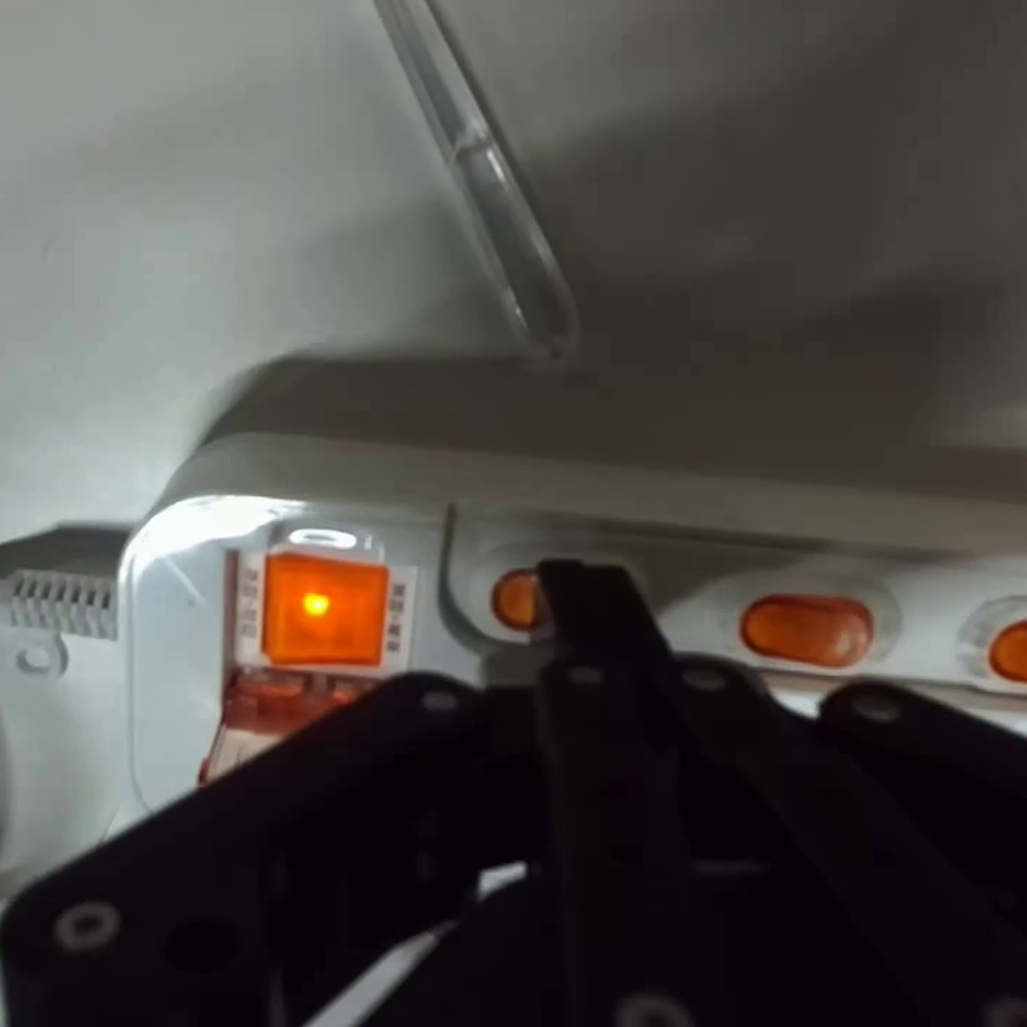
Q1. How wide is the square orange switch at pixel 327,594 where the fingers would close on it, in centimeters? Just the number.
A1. 2.1

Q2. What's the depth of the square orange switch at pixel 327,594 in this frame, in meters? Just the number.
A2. 0.180

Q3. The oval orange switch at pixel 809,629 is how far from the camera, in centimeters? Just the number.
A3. 17.6

